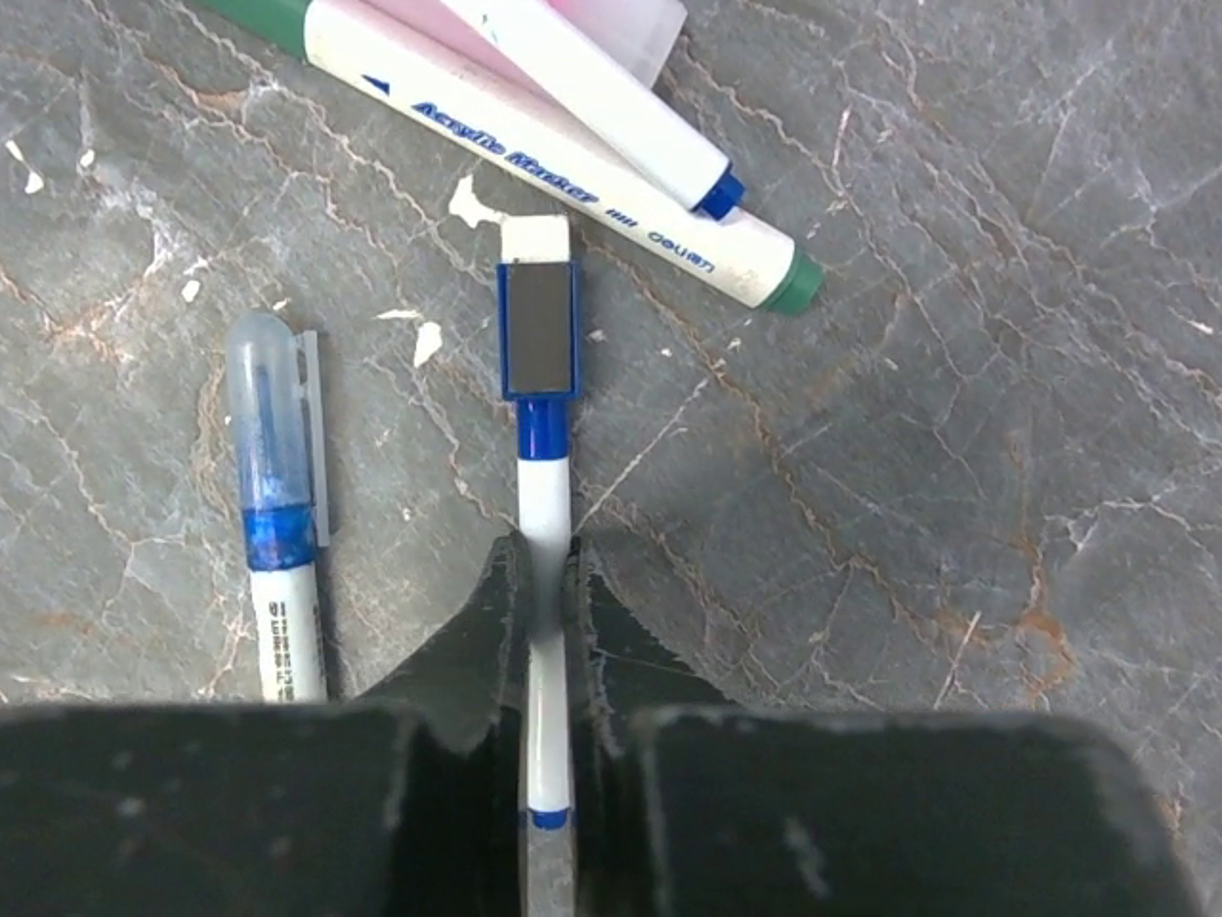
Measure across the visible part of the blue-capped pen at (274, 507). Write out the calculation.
Actual size ≈ 1.4 cm
Edges: (241, 510), (325, 504)
Size in the image = √((325 - 241)² + (510 - 504)²) = 84 px
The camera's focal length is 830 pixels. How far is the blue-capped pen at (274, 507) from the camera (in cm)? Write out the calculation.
Depth = focal length · actual size / size in the image = 830 · 1.4 / 84 = 13.8 cm
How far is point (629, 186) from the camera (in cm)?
12.9
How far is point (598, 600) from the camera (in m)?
0.110
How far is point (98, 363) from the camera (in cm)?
14.6
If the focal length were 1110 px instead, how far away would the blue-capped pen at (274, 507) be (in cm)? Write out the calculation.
Depth = focal length · actual size / size in the image = 1110 · 1.4 / 84 = 18.5 cm
